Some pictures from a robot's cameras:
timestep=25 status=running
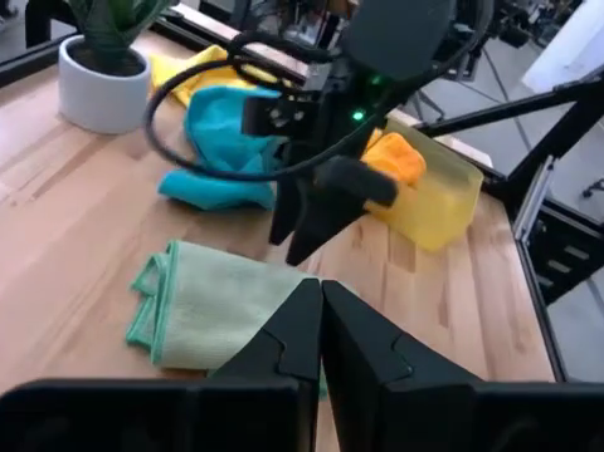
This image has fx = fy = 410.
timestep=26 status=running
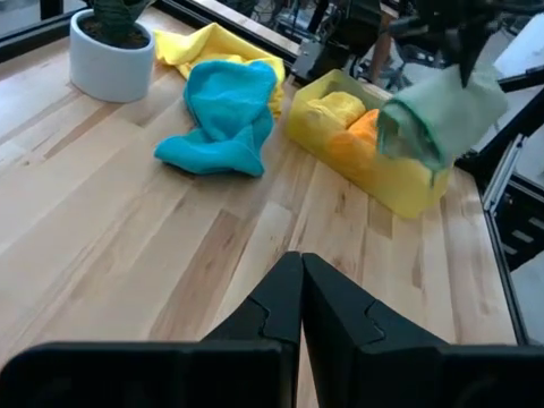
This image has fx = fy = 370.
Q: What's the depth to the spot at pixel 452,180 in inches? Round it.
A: Somewhere near 27 inches.
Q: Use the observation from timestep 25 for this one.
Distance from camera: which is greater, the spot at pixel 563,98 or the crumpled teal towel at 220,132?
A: The farther one is the spot at pixel 563,98.
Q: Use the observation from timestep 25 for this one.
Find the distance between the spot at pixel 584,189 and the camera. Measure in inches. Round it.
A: The spot at pixel 584,189 sits about 127 inches away.
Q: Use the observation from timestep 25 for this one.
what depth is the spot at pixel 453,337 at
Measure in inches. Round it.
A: The spot at pixel 453,337 sits about 18 inches away.
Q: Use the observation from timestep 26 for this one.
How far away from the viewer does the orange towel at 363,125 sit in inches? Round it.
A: It's 22 inches away.
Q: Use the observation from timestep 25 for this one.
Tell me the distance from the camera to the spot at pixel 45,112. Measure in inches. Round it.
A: 18 inches.
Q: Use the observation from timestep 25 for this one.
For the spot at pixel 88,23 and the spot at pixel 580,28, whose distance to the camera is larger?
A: The spot at pixel 580,28 sits farther back.
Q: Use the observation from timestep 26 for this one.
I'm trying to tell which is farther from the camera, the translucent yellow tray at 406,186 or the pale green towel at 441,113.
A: Looks like the translucent yellow tray.
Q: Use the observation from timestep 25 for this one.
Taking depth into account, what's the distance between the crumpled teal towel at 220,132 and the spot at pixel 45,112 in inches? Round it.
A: About 8 inches.
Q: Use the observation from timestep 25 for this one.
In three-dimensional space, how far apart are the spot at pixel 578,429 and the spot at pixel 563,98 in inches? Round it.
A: approx 29 inches
